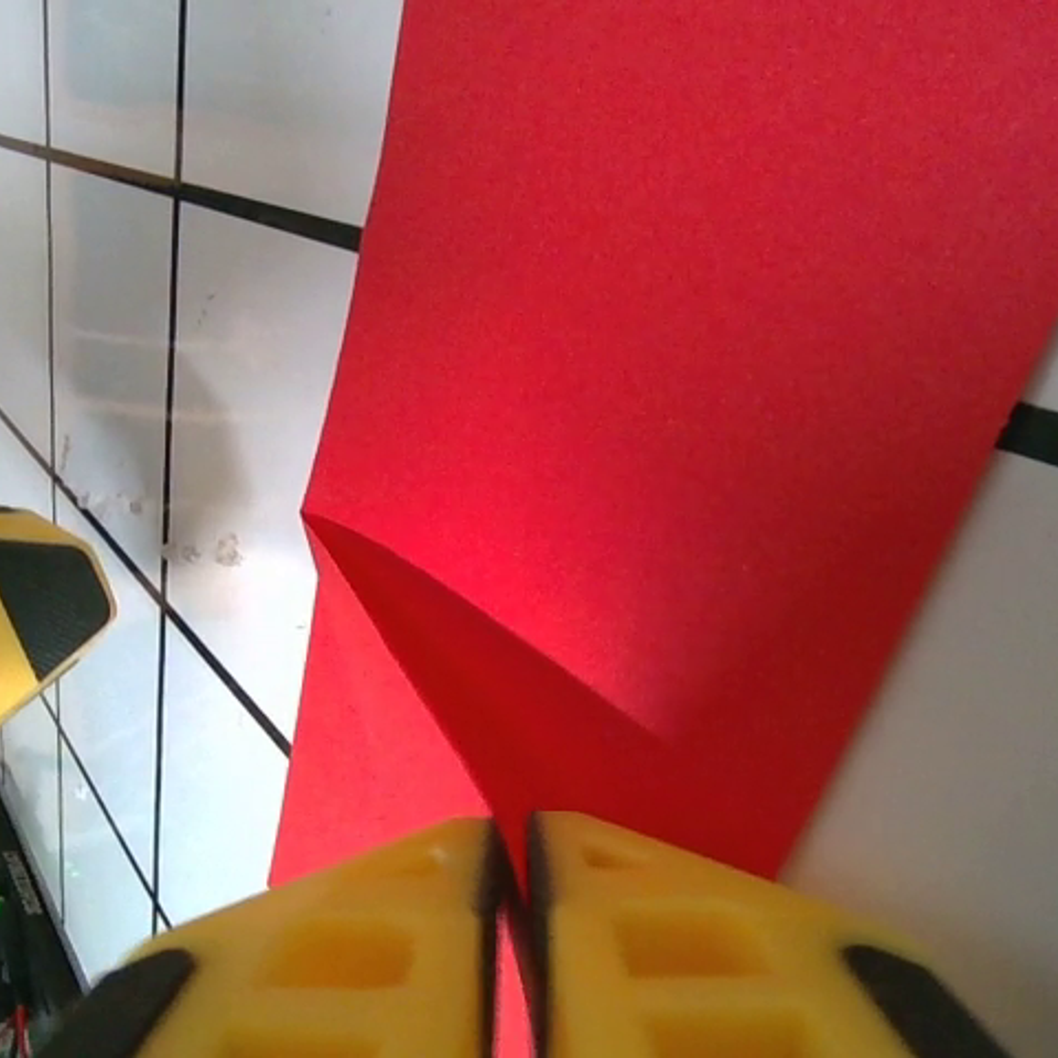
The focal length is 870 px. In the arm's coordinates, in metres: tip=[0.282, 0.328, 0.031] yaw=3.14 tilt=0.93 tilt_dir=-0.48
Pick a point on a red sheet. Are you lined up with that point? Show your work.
Red sheet: pixel (719, 274)
Spot straight below the gripper: (611, 820)
Error right in the image ≈ 0.014 m
Error up in the image ≈ 0.061 m
Image right, in the arm's axes = (cos(yaw), sin(yaw)) = (cos(3.14), sin(3.14)) = (-1.000, 0.002)
Image up, in the arm's axes = (-sin(yaw), cos(yaw)) = (-0.002, -1.000)
Move = error right × image right + error up × image up = 0.014 × (-1.000, 0.002) + 0.061 × (-0.002, -1.000) = (-0.014, -0.061) m
Target = tip + move = (0.282, 0.328) + (-0.014, -0.061) = (0.268, 0.267) m
Distance to move = √((-0.014)² + (-0.061)²) = 0.063 m
Lined up (within 0.02 m)? 0.063 ≥ 0.02, so no
